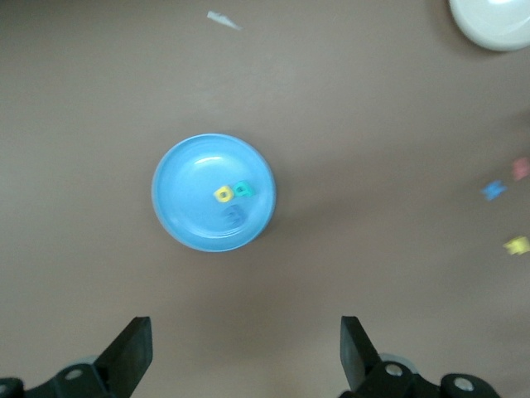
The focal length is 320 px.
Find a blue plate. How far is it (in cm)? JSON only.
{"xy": [214, 190], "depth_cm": 54.0}
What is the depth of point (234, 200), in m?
0.545
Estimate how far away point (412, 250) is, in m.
0.581
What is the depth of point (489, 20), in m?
0.498
